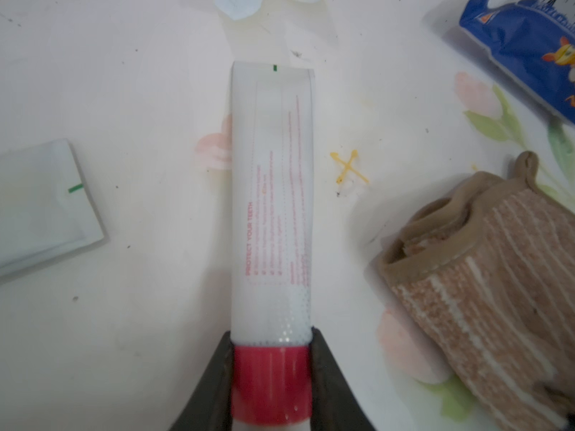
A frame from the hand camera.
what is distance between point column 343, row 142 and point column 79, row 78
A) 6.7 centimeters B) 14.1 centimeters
B)

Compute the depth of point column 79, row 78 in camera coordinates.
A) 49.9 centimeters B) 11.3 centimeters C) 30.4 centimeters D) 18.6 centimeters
B)

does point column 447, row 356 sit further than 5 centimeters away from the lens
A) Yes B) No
A)

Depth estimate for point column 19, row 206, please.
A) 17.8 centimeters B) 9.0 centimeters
B)

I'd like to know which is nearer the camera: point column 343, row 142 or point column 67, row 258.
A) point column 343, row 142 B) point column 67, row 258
B)

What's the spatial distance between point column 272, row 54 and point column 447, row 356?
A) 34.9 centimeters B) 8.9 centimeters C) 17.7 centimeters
C)

